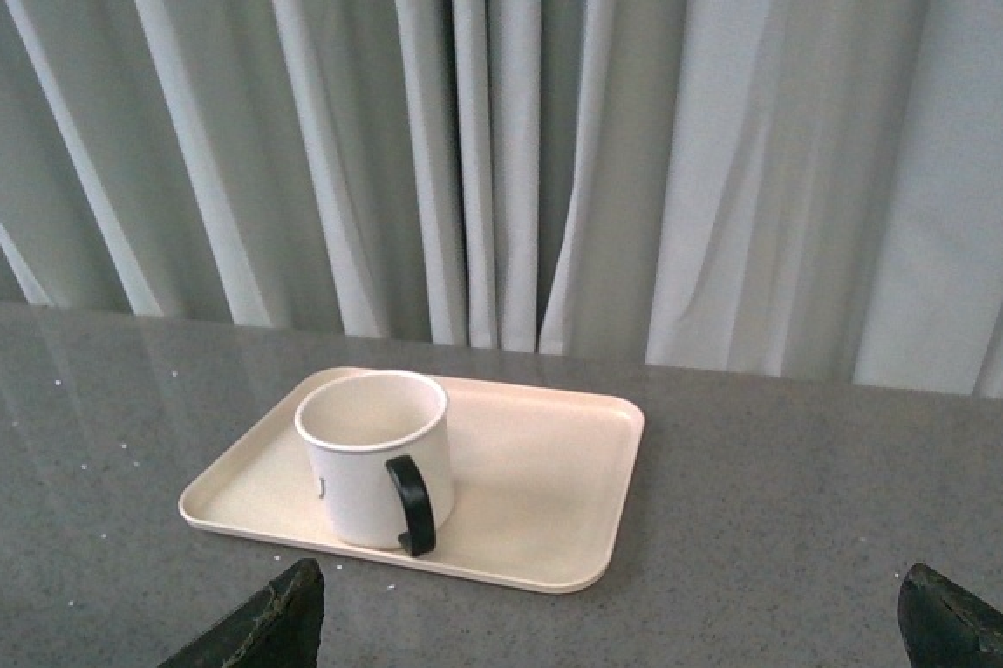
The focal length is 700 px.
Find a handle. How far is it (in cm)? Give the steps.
Position in the image: (405, 475)
Edge pixels: (403, 455), (420, 553)
Apparent span = sqrt((420 - 403)^2 + (553 - 455)^2) = 99 px
Actual span ≈ 5.9 cm
Distance = focal length * actual span / apparent span = 700 * 5.9 / 99 = 41.7 cm
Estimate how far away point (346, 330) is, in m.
0.737
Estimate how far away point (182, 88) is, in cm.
60.7
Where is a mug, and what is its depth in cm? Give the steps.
Position in the image: (370, 428)
Edge pixels: (369, 371), (379, 547)
Apparent span = sqrt((379 - 369)^2 + (547 - 371)^2) = 176 px
Actual span ≈ 11.9 cm
Distance = focal length * actual span / apparent span = 700 * 11.9 / 176 = 47.3 cm
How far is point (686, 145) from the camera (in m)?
0.531
